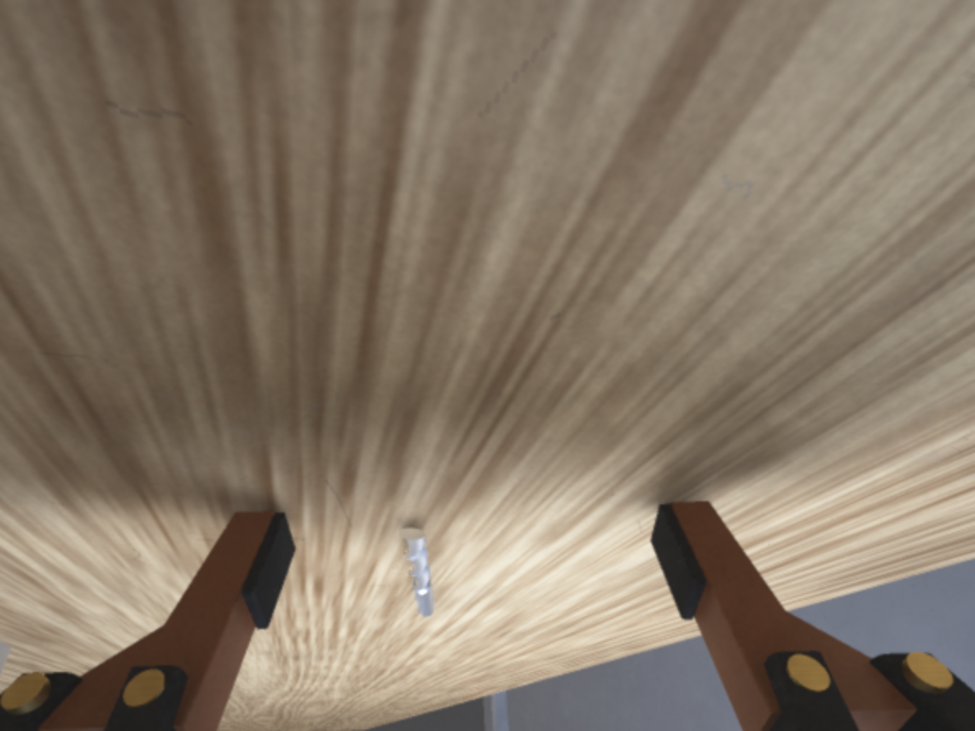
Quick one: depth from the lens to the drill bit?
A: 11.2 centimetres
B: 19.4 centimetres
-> A
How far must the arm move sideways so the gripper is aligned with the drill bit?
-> 1.2 centimetres left
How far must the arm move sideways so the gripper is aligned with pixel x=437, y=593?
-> 1.0 centimetres left
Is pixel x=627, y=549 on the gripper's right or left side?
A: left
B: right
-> B
